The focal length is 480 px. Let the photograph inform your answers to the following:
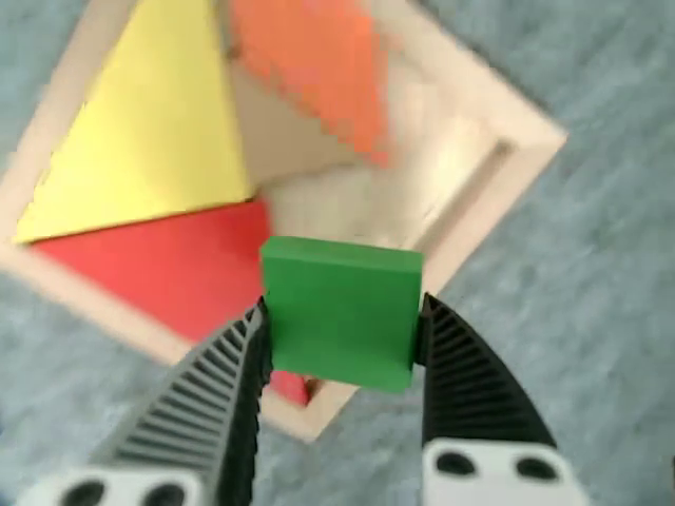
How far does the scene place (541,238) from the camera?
0.486 ft

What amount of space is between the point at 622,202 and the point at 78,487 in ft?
0.50

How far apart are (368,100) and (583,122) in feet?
0.21

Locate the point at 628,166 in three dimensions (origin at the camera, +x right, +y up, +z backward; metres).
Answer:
(0.086, 0.026, -0.141)

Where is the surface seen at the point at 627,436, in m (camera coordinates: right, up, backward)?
(0.104, -0.066, -0.171)

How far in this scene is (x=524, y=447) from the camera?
7.8cm

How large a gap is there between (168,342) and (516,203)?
0.378 ft

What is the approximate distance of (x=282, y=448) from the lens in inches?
6.82

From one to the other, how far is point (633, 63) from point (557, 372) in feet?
0.32

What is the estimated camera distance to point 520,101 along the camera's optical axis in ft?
0.42

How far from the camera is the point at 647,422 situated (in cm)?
16.9

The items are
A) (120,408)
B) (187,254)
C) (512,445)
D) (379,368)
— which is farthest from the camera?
(120,408)

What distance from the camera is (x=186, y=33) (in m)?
0.12

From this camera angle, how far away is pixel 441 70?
124 millimetres

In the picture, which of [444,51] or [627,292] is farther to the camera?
[627,292]

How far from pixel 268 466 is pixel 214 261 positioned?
0.08 metres

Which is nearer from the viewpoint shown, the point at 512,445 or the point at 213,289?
the point at 512,445

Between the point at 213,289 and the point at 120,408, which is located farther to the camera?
the point at 120,408

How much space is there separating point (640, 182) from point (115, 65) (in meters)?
0.15

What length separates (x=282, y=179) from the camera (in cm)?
13.4

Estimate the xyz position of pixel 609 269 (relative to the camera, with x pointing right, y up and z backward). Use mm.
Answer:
(86, -5, -151)

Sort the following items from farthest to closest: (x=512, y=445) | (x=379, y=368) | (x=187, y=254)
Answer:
(x=187, y=254) > (x=379, y=368) > (x=512, y=445)

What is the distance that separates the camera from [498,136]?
0.433 feet
